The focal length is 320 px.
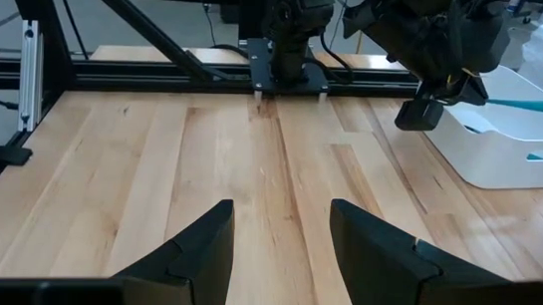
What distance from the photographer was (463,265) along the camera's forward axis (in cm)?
6.6

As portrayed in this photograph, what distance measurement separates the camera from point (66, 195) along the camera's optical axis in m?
0.33

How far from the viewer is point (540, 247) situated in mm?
346

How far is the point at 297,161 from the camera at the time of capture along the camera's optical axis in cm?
41.5

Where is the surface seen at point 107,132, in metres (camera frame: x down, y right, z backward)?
(-0.027, -0.222, -0.424)

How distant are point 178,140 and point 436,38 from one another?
334 mm

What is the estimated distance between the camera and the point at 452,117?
42.5 cm

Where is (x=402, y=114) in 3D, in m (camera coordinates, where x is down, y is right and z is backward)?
(-0.048, 0.163, -0.413)

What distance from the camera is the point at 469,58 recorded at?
352mm

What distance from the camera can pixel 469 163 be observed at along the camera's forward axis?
405 mm

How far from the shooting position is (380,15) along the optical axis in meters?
0.36

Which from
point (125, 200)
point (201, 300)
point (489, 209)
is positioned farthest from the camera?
point (489, 209)

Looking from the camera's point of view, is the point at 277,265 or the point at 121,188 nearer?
the point at 277,265

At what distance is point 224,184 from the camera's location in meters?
0.37

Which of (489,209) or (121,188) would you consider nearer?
(121,188)

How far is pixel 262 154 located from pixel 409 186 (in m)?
0.18

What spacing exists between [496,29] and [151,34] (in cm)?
42.0

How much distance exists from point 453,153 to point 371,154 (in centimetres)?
10.4

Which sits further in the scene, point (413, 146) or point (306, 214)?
point (413, 146)

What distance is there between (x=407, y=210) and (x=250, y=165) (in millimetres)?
187

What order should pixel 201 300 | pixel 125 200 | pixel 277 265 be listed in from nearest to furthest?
1. pixel 201 300
2. pixel 277 265
3. pixel 125 200

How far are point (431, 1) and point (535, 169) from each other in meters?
0.23

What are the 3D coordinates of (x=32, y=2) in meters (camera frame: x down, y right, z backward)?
(-0.196, -0.312, -0.405)
